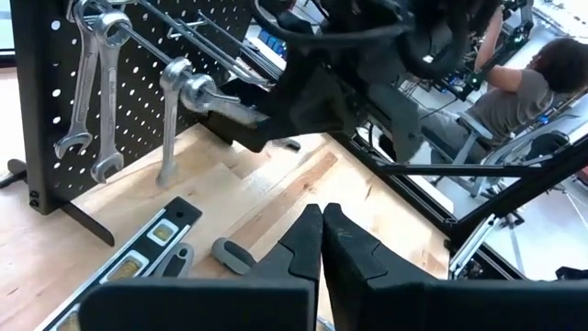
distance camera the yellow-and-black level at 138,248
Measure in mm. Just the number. 310
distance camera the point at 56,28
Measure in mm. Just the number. 194
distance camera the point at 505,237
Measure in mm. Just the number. 2741
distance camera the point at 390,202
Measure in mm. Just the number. 666
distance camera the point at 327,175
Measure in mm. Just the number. 614
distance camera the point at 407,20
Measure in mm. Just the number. 205
